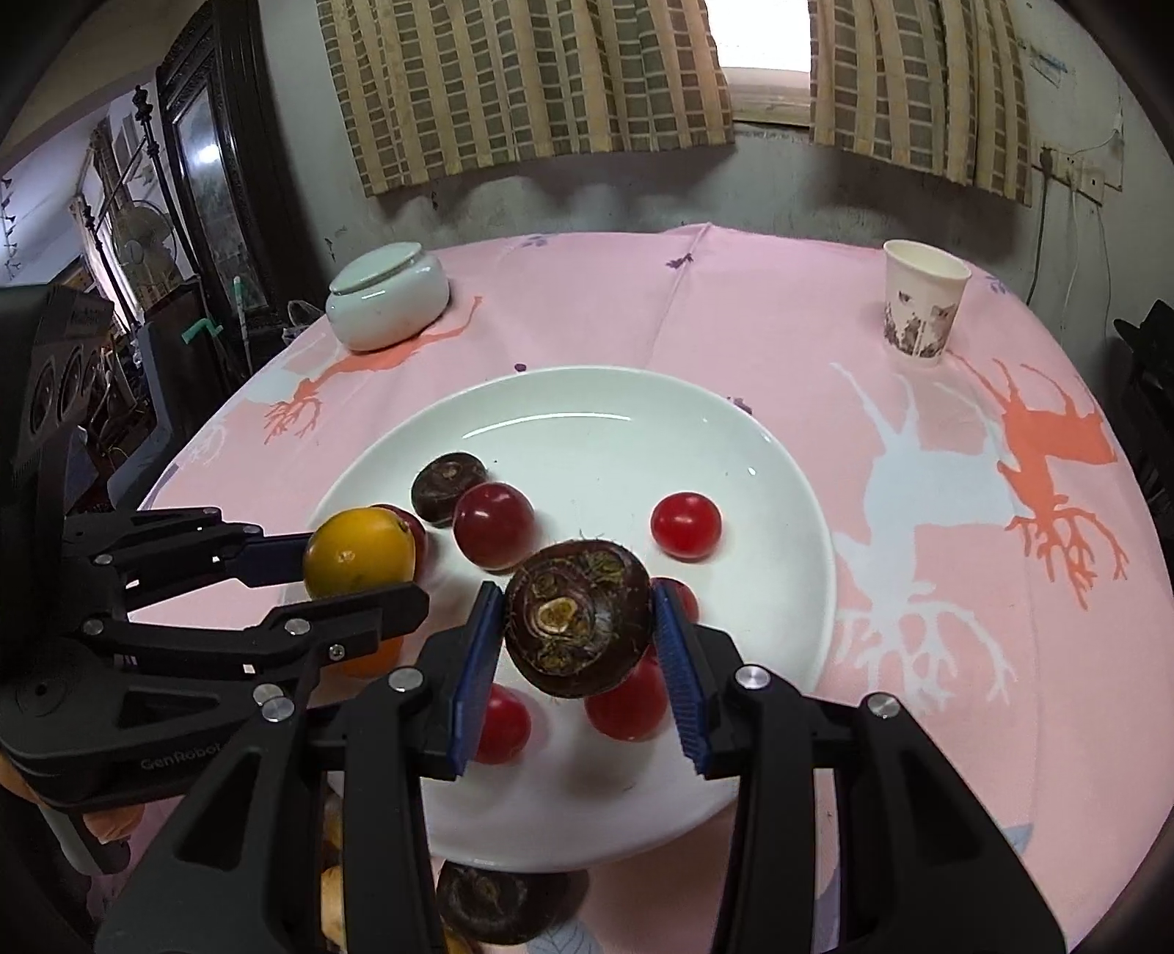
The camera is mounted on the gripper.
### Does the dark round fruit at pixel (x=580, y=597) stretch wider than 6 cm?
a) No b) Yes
a)

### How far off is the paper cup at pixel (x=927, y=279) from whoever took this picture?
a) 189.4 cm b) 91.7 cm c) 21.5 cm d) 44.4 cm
c)

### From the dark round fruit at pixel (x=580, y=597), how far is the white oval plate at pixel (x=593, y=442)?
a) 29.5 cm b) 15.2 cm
b)

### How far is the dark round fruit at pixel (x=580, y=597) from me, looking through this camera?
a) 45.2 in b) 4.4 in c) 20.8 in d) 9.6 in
b)

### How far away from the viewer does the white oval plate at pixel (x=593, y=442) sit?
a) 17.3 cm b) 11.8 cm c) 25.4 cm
c)

